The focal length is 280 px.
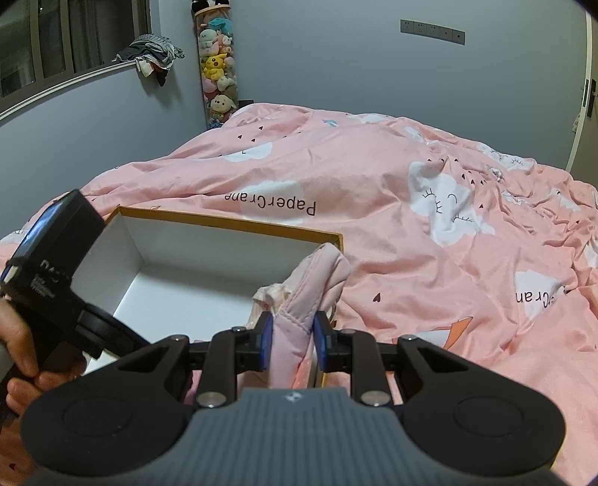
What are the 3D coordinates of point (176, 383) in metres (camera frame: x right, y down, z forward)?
(-0.033, 0.036, 0.066)

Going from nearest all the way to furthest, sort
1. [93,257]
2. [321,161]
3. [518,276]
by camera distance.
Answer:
1. [93,257]
2. [518,276]
3. [321,161]

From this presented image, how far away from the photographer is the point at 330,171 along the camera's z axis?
18.14 inches

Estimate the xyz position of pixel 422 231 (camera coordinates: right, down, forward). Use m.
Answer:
(0.203, -0.033, 0.414)

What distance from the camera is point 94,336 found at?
127mm

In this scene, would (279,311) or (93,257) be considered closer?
(279,311)

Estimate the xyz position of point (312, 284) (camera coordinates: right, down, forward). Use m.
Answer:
(0.008, 0.016, 0.139)

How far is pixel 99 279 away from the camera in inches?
11.70

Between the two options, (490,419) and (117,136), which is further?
(117,136)

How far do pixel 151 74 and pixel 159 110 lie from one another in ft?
0.841

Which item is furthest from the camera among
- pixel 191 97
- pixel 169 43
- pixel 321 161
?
pixel 191 97

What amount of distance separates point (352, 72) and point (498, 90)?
98.2 cm

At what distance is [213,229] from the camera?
0.314m

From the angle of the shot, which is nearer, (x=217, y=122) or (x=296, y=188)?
(x=296, y=188)

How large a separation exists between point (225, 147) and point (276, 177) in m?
0.259

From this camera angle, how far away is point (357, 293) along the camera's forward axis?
0.357m

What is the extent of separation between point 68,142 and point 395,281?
1.525m

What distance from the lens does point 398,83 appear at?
4.795ft

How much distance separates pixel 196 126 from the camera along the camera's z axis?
187.5 cm

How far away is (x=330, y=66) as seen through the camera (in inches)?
60.58

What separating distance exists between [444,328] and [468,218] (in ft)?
0.965

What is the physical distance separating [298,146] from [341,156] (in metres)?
0.116

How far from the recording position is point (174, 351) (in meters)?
0.077
